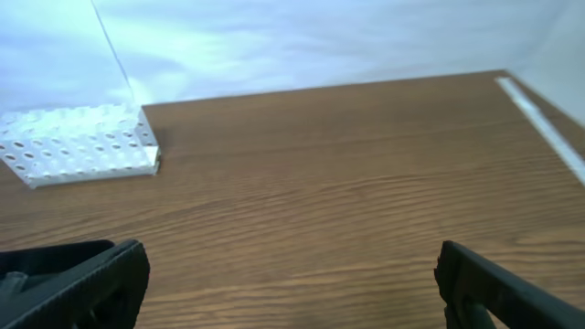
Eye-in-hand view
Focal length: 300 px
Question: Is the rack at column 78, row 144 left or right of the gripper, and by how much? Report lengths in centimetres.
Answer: Left by 30.1 centimetres.

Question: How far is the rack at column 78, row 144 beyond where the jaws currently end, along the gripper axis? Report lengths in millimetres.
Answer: 257 millimetres.

